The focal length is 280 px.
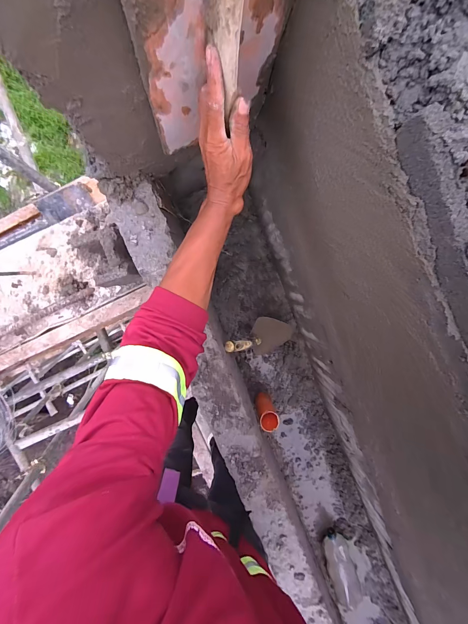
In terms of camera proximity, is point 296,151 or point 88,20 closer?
point 88,20

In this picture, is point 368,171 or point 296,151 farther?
point 296,151

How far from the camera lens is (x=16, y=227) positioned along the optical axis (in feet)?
3.91

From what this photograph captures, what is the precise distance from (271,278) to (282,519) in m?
0.62

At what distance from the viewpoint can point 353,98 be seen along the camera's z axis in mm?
260

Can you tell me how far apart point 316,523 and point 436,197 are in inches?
46.02

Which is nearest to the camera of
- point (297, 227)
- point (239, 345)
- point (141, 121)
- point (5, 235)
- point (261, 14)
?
point (261, 14)

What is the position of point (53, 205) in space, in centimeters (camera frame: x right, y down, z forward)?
(-61.0, -36.2, 95.2)

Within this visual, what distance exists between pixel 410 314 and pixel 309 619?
2.811 feet

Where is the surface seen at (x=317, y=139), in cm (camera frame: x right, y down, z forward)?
(10.5, -21.5, 35.1)

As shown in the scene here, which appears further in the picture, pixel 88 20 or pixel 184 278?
pixel 184 278

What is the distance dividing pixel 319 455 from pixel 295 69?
3.407 feet

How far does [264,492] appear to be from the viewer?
0.65m

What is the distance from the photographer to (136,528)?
20.8cm

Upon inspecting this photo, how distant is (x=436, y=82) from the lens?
21.1 centimetres

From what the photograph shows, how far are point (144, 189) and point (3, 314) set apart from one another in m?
0.67

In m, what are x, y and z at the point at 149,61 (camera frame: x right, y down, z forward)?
(-0.085, -0.253, 0.284)

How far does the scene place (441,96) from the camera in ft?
0.70

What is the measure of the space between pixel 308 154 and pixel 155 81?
207 millimetres

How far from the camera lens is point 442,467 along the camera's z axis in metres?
0.36

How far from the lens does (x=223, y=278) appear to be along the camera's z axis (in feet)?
2.76

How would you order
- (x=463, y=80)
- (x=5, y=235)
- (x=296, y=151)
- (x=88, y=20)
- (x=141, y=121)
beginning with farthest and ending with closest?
(x=5, y=235) > (x=296, y=151) > (x=141, y=121) > (x=88, y=20) > (x=463, y=80)

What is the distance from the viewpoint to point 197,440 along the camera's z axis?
137.1 centimetres
